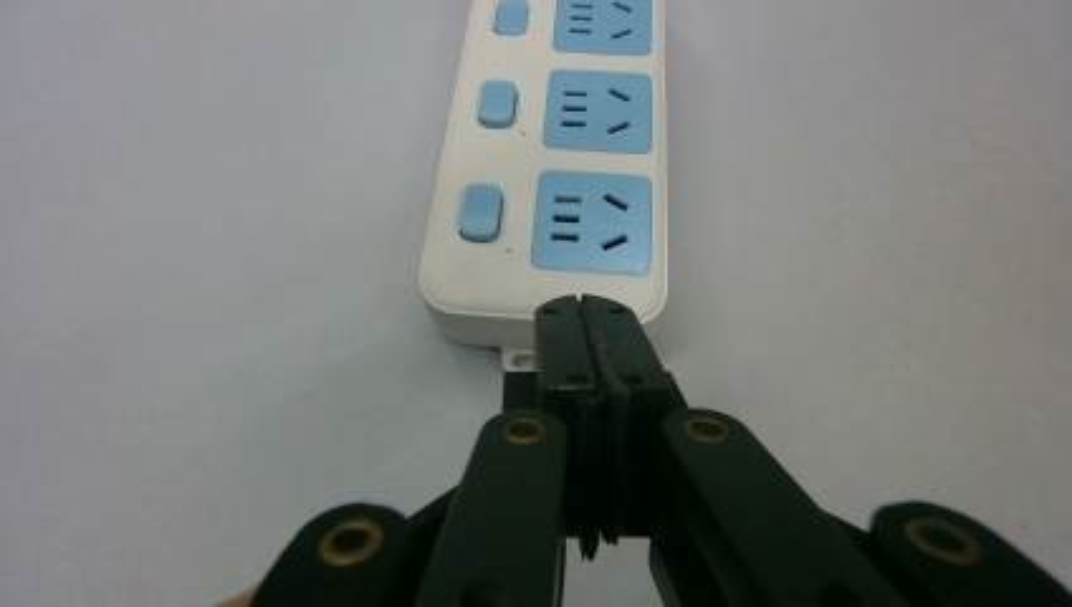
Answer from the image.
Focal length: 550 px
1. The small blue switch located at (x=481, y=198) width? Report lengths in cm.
1.2
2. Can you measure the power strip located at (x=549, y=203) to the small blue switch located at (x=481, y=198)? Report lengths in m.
0.021
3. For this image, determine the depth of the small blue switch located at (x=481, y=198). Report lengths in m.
0.165
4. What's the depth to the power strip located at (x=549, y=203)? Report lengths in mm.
165
